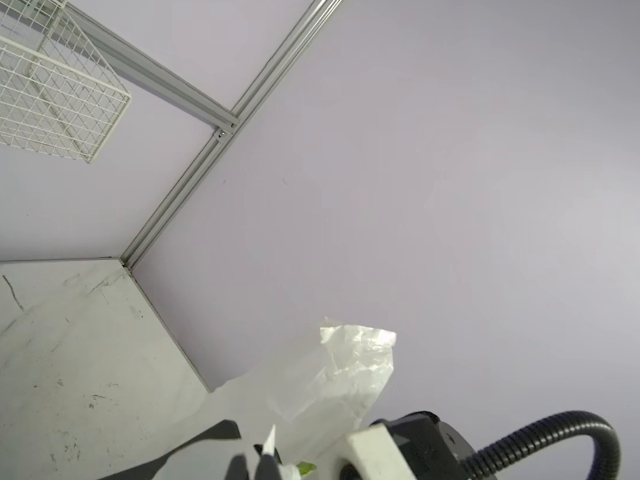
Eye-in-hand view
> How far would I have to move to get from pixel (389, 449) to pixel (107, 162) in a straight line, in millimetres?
~656 mm.
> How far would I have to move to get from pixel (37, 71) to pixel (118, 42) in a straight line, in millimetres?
~113 mm.
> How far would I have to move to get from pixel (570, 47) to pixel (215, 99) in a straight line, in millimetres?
~582 mm.
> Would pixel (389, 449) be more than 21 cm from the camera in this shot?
No.
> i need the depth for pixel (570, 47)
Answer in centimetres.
~68.9 cm.
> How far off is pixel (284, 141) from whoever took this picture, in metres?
~0.807 m.
